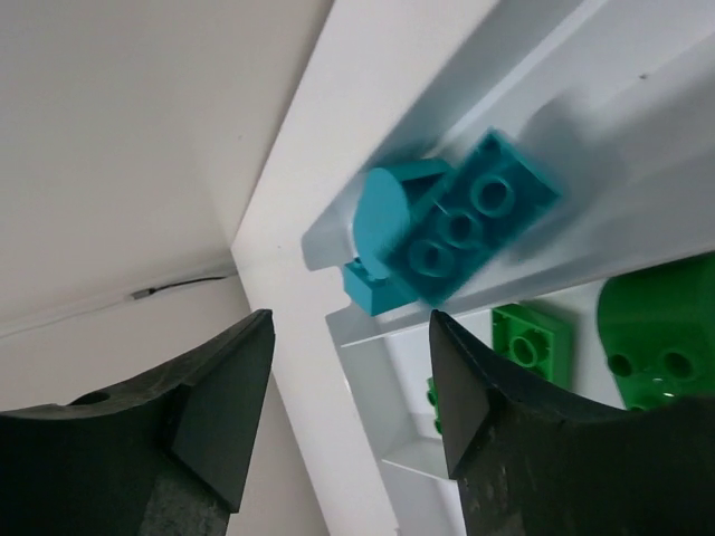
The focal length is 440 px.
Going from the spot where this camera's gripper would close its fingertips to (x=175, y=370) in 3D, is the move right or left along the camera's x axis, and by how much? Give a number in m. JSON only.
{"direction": "left", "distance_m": 0.035}

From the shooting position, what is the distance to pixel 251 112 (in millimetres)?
348

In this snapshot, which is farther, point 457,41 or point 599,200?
point 457,41

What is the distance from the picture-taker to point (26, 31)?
206 millimetres

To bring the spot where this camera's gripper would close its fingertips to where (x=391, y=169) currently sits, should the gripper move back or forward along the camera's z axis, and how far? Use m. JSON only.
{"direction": "forward", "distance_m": 0.044}

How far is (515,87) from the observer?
160mm

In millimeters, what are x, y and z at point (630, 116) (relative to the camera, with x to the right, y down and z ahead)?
(78, -44, 128)

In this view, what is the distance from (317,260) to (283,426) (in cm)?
52.1

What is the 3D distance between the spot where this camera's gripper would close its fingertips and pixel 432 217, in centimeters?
6.1

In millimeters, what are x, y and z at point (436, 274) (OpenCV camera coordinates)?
(29, 4, 185)

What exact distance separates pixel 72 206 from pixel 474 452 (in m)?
0.423

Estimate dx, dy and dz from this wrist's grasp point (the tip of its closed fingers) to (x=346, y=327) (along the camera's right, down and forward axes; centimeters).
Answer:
(-0.8, 2.4, 15.4)

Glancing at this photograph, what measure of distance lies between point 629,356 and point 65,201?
42.6 centimetres

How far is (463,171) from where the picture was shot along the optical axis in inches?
6.40

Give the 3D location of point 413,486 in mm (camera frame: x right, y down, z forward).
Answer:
(31, 149, 293)

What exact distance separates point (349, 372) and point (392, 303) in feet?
0.242

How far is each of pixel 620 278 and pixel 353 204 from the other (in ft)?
0.525

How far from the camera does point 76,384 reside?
2.138 feet

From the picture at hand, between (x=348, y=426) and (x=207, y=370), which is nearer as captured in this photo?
(x=207, y=370)

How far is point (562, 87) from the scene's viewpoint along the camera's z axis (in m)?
0.144

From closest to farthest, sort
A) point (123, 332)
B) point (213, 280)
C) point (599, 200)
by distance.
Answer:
point (599, 200)
point (123, 332)
point (213, 280)

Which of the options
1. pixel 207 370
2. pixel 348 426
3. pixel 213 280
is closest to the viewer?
pixel 207 370

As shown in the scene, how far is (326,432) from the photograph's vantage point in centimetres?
50.9

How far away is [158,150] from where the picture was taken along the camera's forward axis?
35.0cm

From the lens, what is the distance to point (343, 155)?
11.51 inches

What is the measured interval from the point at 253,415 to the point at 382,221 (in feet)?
0.360

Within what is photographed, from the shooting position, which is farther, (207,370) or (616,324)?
(616,324)
